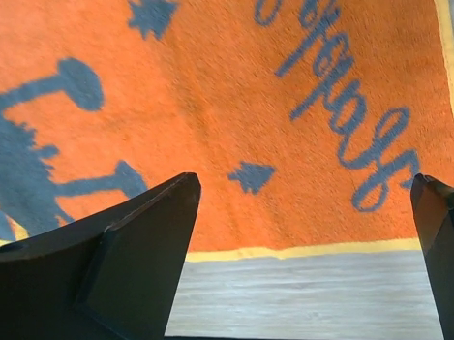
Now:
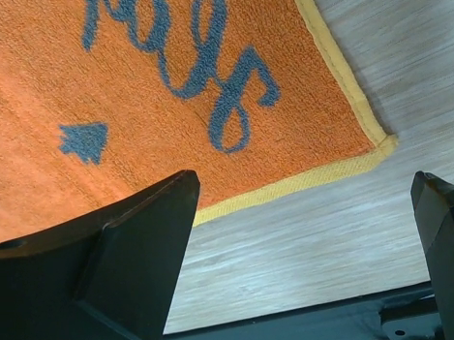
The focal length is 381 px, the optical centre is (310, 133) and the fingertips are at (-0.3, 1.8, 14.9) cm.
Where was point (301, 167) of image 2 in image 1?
[412, 234]
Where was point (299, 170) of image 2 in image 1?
[409, 236]
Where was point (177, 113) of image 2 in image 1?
[335, 176]
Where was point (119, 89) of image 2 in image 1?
[300, 149]
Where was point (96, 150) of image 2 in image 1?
[258, 184]
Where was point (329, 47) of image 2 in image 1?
out of view
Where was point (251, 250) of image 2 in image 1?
[338, 284]
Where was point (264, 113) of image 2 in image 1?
[401, 192]
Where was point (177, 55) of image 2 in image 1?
[358, 141]
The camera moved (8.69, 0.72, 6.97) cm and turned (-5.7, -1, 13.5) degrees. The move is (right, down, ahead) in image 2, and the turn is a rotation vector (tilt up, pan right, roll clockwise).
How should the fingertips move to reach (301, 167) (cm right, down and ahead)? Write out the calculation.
Same point in image 1: (412, 234)
Lens distortion: small
Corrected for the turn = (412, 234) rotated by (5.7, 1, -13.5) degrees = (433, 168)
Shift in x = 433 − 301 = 132 px
Pixels from centre = 433 − 310 = 123 px
Depth = (focal length × move right − pixels from centre × move ahead) ÷ shift = (381 × 8.69 − 123 × 6.97) ÷ 132 = (3310.89 − 857.31) ÷ 132 = 2453.58 ÷ 132 = 18.6 cm
Right of the camera = (x − centre x) × depth ÷ focal length = (301 − 310) × 18.6 ÷ 381 = -0.4 cm
Down from the camera = (y − centre y) × depth ÷ focal length = (167 − 133) × 18.6 ÷ 381 = 1.7 cm
From the fingertips = (right, down, depth) − fingertips = (-0.4, 1.7, 18.6) − (-0.3, 1.8, 14.9) = (-0.1, -0.1, 3.7) cm
Between the fingers? no
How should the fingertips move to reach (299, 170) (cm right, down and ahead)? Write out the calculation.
Same point in image 1: (409, 236)
Lens distortion: small
Corrected for the turn = (409, 236) rotated by (5.7, 1, -13.5) degrees = (431, 171)
Shift in x = 431 − 299 = 132 px
Pixels from centre = 431 − 310 = 121 px
Depth = (focal length × move right − pixels from centre × move ahead) ÷ shift = (381 × 8.69 − 121 × 6.97) ÷ 132 = (3310.89 − 843.37) ÷ 132 = 2467.52 ÷ 132 = 18.7 cm
Right of the camera = (x − centre x) × depth ÷ focal length = (299 − 310) × 18.7 ÷ 381 = -0.5 cm
Down from the camera = (y − centre y) × depth ÷ focal length = (170 − 133) × 18.7 ÷ 381 = 1.8 cm
From the fingertips = (right, down, depth) − fingertips = (-0.5, 1.8, 18.7) − (-0.3, 1.8, 14.9) = (-0.2, 0.0, 3.8) cm
Between the fingers? no
